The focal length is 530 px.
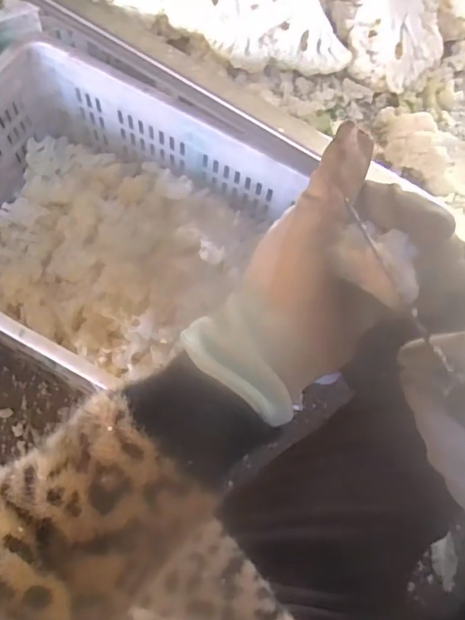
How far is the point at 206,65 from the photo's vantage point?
1.663ft

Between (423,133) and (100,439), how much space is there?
39.2 cm

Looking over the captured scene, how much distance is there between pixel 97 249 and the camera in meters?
0.719

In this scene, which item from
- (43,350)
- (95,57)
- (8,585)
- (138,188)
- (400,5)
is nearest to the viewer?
(8,585)

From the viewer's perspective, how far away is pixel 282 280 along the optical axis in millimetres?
244

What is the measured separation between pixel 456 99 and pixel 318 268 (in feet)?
1.263

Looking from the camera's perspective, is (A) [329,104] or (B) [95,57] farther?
(B) [95,57]

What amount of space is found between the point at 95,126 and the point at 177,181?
0.155 metres

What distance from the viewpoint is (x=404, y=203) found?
246 mm

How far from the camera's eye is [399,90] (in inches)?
20.08

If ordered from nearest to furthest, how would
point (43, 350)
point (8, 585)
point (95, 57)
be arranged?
1. point (8, 585)
2. point (43, 350)
3. point (95, 57)

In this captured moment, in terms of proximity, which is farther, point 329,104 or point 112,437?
point 329,104

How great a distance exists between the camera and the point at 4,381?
79.5cm

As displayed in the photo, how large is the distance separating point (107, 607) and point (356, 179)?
23.8cm

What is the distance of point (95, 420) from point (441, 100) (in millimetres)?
467

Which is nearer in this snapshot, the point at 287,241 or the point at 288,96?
the point at 287,241

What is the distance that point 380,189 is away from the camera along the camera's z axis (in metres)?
0.253

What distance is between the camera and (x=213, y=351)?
24.8 centimetres

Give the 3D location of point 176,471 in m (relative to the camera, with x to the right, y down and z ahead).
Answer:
(-0.027, 0.076, 0.249)

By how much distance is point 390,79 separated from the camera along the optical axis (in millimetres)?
506

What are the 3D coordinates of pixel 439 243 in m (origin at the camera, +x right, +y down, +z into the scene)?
(0.094, -0.030, 0.243)

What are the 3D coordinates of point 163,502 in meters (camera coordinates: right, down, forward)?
(-0.033, 0.092, 0.250)

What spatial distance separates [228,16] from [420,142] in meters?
0.202
